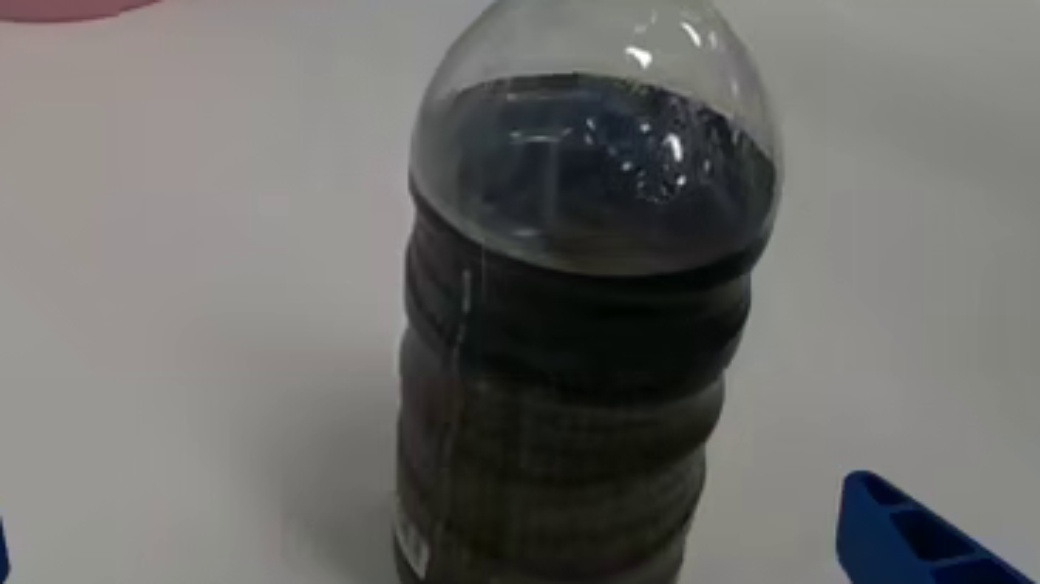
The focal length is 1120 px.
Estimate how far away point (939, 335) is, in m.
0.35
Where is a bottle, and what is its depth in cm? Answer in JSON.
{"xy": [593, 191], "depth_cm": 18.0}
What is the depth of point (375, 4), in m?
0.54
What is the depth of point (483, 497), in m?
0.22
